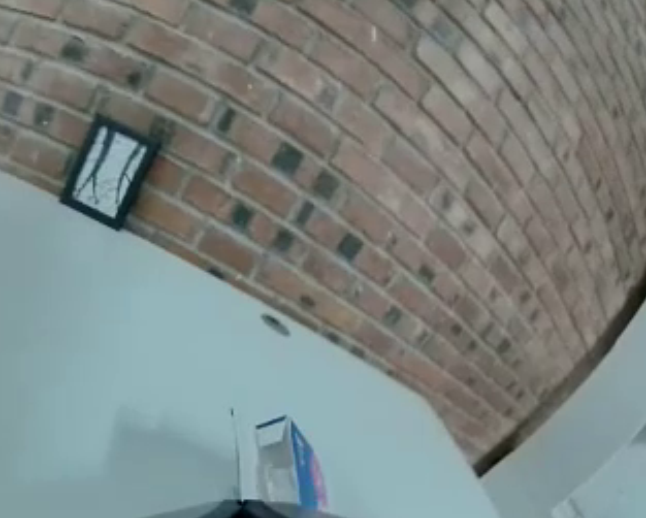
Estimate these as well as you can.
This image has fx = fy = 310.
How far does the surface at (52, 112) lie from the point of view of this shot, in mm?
385 mm
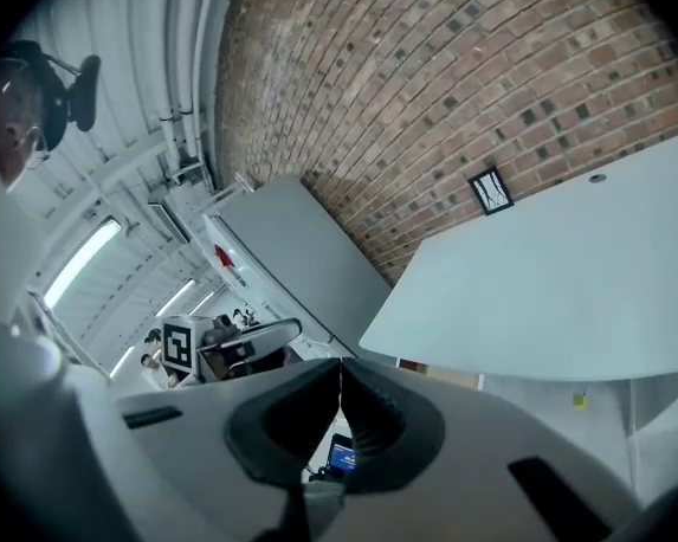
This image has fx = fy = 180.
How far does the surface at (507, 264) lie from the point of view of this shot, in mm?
338 mm
